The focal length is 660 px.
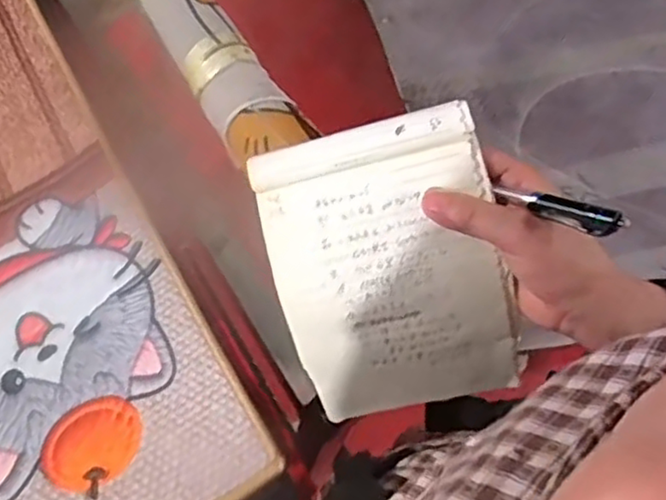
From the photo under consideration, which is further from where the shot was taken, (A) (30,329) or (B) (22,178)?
(B) (22,178)

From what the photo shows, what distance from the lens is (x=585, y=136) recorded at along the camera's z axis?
147.5 cm

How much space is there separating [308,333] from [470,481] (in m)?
0.208

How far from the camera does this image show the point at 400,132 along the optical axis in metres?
0.407

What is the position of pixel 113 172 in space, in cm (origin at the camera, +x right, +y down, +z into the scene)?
(-22.2, -7.8, 64.7)

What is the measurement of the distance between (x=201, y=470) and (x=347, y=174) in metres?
0.270

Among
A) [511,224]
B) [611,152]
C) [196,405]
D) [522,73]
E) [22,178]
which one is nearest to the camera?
[511,224]

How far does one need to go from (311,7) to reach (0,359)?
149.2cm

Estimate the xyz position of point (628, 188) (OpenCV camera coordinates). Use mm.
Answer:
(612, -132, 1453)

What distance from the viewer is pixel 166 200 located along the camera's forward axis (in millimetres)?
844

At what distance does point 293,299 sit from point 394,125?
0.417 feet

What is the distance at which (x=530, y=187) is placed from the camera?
0.403 metres

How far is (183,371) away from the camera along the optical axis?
55.8cm

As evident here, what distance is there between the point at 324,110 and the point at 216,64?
1319 millimetres

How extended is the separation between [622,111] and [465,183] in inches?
49.15

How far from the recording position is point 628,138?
1462mm

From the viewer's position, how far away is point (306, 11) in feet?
6.011

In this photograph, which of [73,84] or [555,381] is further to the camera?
[73,84]

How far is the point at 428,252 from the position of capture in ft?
1.374

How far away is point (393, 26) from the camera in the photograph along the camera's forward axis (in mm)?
1668

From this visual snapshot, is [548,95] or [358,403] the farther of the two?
[548,95]

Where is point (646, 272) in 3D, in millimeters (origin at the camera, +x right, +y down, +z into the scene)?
(607, 39, 1374)

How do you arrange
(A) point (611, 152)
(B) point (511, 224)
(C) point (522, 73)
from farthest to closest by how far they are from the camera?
(C) point (522, 73) > (A) point (611, 152) > (B) point (511, 224)
